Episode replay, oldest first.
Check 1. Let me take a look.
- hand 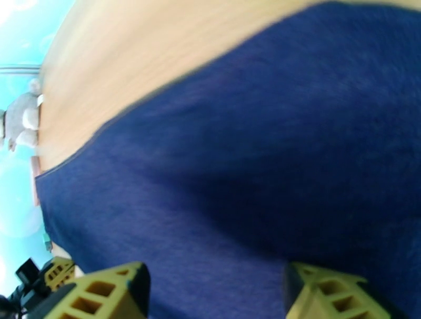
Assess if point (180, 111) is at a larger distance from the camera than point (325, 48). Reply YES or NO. YES.
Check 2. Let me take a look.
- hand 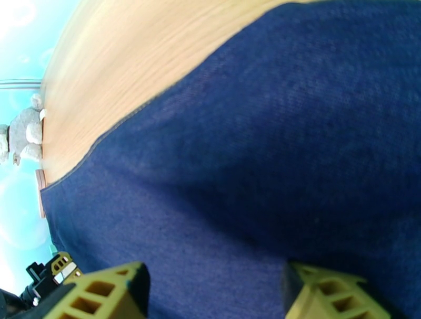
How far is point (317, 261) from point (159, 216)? Looks like 10.2 cm.
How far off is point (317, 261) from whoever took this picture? Looks like 8.5 cm.
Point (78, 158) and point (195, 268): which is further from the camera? Point (78, 158) is the farther one.
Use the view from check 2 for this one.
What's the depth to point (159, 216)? Around 14.3 cm.
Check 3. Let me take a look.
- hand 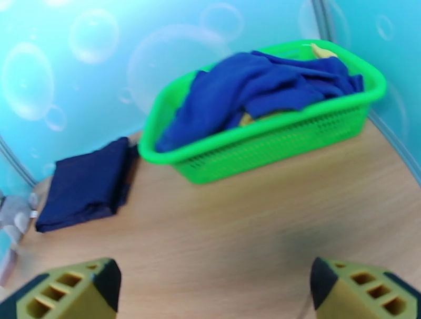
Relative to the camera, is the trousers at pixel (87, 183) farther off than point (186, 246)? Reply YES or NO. YES.
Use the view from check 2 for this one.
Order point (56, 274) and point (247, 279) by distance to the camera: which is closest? It's point (247, 279).
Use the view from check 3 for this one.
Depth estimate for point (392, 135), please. 31.9 cm.
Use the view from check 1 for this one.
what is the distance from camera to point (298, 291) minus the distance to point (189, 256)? About -5.8 cm.
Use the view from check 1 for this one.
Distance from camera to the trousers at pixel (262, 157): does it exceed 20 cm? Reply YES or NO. NO.
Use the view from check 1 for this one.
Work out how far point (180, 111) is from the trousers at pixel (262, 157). 5.5 cm or so.
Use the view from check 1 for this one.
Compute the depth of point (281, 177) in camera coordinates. About 9.3 cm from the camera.
